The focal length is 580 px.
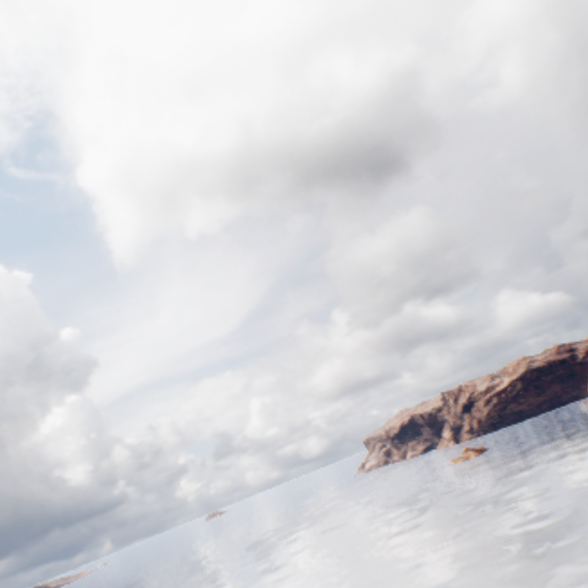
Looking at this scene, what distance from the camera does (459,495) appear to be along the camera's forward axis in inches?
3081

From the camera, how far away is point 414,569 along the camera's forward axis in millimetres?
48825

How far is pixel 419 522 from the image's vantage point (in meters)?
69.6

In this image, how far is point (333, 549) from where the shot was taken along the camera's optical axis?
73375mm

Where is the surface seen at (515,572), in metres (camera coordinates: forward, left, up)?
(38.60, -15.13, -19.55)

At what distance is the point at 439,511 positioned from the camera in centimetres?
7171

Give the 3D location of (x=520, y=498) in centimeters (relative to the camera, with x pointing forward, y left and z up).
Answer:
(6151, -2404, -2263)

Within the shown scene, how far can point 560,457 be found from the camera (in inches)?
3069

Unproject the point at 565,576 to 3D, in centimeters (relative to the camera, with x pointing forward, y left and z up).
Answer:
(3468, -1657, -1767)

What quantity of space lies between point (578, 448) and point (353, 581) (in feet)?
141

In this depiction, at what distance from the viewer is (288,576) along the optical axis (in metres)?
66.4

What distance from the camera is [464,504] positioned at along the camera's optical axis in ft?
230

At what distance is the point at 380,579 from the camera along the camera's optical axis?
49.4 m
